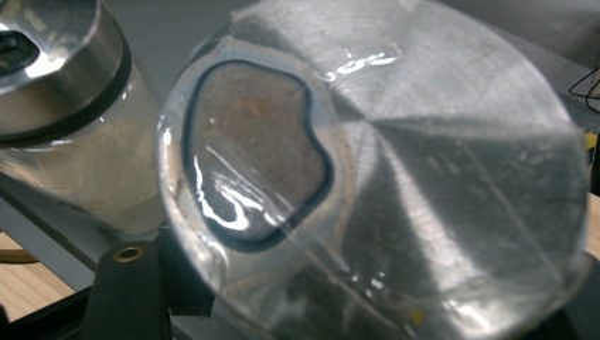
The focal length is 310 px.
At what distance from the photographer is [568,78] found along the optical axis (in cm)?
142.5

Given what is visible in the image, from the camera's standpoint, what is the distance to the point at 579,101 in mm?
1362

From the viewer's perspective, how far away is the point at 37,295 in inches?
10.03

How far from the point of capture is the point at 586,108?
1.345m

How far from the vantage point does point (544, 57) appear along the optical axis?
1.478 meters

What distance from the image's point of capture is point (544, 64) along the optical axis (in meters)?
1.455

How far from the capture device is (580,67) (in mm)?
1461

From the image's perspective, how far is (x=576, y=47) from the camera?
4.950ft

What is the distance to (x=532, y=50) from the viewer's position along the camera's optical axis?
149.3cm

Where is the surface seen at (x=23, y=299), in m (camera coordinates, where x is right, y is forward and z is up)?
(-0.228, 0.253, -0.107)
